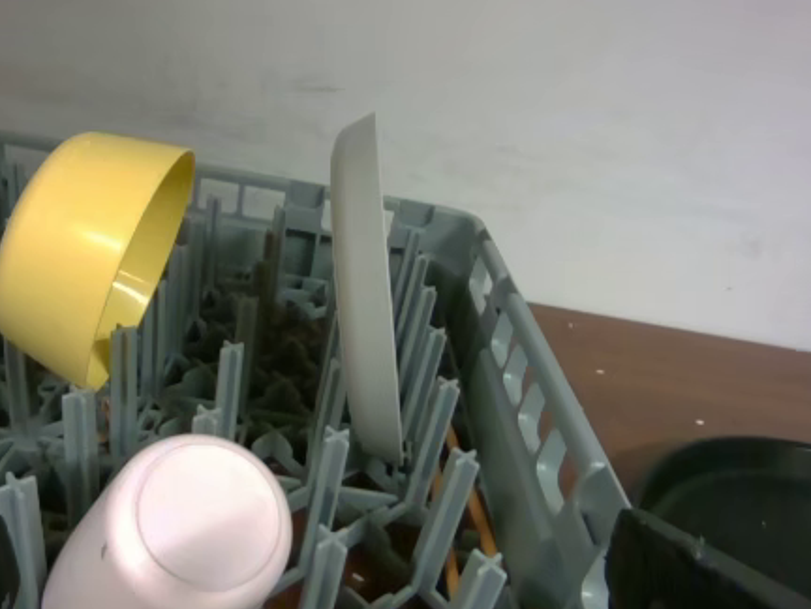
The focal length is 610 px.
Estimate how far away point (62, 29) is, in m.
0.545
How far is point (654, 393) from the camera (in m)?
0.507
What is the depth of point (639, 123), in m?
0.545
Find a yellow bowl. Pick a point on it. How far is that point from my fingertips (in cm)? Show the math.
Where the fingertips would meet: at (310, 546), depth ≈ 9.5 cm
Yellow bowl: at (100, 209), depth ≈ 22.5 cm
Forward = object depth - fingertip depth = 22.5 - 9.5 = 13.0 cm
Right of the fingertips ≈ -7.9 cm
Down from the fingertips ≈ -7.8 cm
Distance = √(forward² + right² + down²) = √(13.0² + (-7.9)² + (-7.8)²) = 17.1 cm
